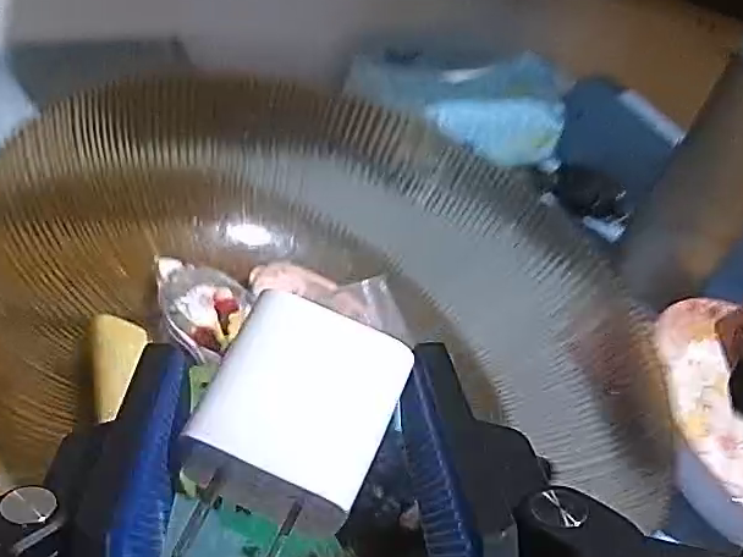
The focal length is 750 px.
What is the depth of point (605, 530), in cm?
7.0
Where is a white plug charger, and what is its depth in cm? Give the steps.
Position in the image: (298, 417)
Endpoints: (199, 408), (362, 483)
Span in pixels = sqrt((362 - 199)^2 + (483 - 408)^2) = 179 px
True span: about 2.5 cm
Distance from the camera = focal length * true span / span in pixels = 750 * 2.5 / 179 = 10.5 cm
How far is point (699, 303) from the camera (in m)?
0.40
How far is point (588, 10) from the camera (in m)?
0.57
